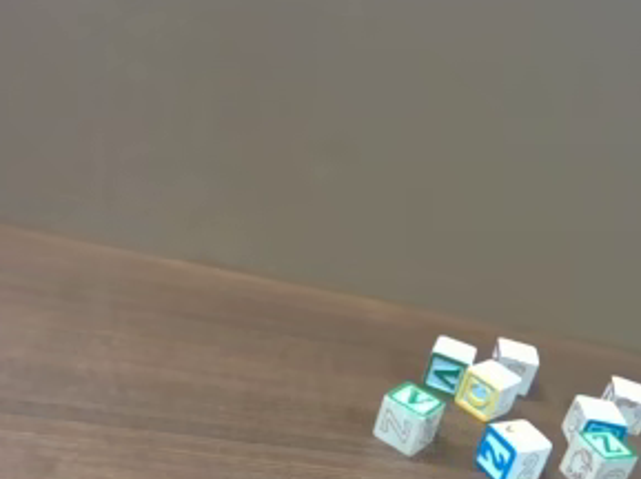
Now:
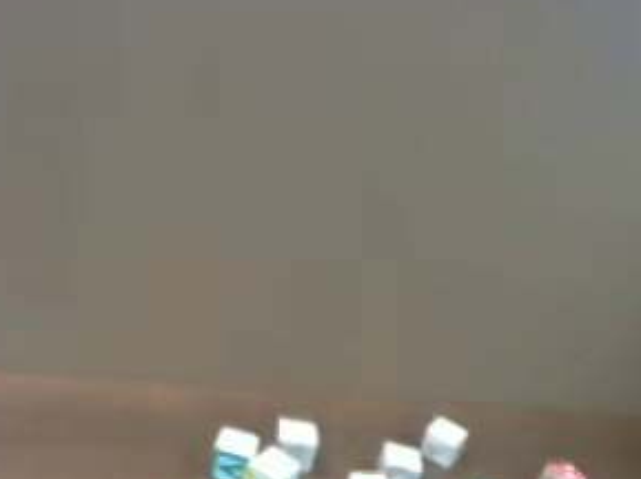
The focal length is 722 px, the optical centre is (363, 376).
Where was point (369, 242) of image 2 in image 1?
[608, 159]
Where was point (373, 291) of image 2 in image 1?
[605, 217]
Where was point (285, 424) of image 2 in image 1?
[504, 343]
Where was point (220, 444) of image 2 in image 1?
[438, 349]
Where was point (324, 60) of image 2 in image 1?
out of view
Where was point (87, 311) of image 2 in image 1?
[309, 211]
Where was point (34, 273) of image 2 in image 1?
[264, 166]
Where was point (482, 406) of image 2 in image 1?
out of view
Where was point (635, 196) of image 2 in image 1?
out of view
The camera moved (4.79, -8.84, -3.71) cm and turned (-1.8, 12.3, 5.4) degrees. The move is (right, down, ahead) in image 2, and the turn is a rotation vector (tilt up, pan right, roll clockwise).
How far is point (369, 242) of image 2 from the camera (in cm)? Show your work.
Same point in image 1: (608, 159)
Lens distortion: small
Corrected for the turn = (608, 159) rotated by (1.8, -12.3, -5.4) degrees = (425, 130)
Parallax in y = 130 - 242 = -112 px
Pixels from centre = 130 - 376 = -246 px
Depth = (focal length × move down - pixels from centre × move ahead) / parallax = (722 × (-8.84) - (-246) × (-3.71)) / (-112) = (-6382.48 - 912.66) / (-112) = -7295.14 / (-112) = 65.1 cm
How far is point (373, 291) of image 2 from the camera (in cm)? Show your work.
Same point in image 1: (605, 217)
Lens distortion: small
Corrected for the turn = (605, 217) rotated by (1.8, -12.3, -5.4) degrees = (427, 186)
Parallax in y = 186 - 291 = -105 px
Pixels from centre = 186 - 376 = -190 px
Depth = (focal length × move down - pixels from centre × move ahead) / parallax = (722 × (-8.84) - (-190) × (-3.71)) / (-105) = (-6382.48 - 704.9) / (-105) = -7087.38 / (-105) = 67.5 cm
